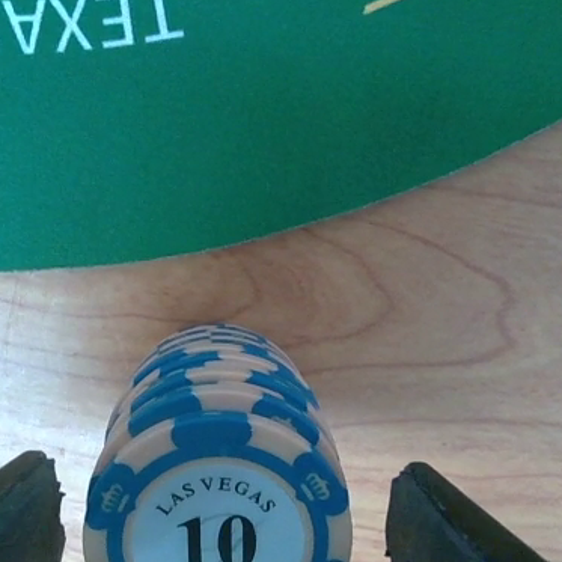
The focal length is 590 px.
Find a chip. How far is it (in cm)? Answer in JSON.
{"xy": [217, 532], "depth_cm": 8.4}
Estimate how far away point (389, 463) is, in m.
0.136
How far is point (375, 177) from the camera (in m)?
0.121
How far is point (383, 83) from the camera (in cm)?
11.8
